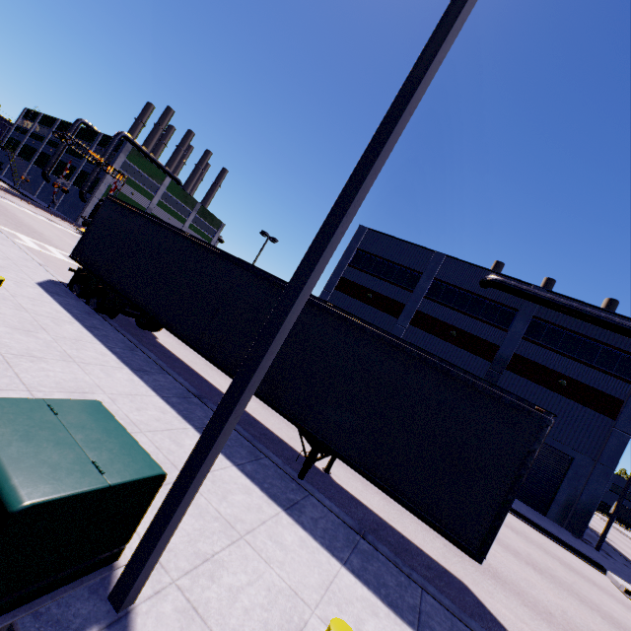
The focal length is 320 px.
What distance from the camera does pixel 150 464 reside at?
313cm

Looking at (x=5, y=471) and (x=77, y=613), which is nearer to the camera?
(x=5, y=471)

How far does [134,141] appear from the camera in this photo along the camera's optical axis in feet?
167

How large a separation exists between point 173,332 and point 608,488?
113 meters

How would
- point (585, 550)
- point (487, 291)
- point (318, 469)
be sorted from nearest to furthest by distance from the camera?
1. point (318, 469)
2. point (585, 550)
3. point (487, 291)

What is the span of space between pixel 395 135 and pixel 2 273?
11.8 metres

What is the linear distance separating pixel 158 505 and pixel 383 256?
94.2ft

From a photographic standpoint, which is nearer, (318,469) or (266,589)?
(266,589)

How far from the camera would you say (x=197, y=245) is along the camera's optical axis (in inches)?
383

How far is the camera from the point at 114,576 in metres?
3.00

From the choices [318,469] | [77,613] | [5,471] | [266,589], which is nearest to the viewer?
[5,471]

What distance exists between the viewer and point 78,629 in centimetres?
248

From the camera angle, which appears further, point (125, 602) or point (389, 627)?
point (389, 627)

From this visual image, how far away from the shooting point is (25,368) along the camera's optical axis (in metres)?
5.42

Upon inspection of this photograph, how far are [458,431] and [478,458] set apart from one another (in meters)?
0.54

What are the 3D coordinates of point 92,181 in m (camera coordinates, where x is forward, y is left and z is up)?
(48.53, 34.35, 20.55)

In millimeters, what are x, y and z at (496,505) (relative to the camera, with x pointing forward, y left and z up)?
(5469, -3136, -3290)

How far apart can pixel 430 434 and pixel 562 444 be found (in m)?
22.7

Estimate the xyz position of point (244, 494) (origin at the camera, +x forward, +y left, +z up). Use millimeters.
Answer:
(5352, 1212, -3035)

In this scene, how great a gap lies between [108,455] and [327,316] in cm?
526

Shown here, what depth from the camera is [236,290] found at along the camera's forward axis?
873 cm

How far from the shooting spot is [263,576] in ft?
12.9

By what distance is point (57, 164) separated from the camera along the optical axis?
55938 mm
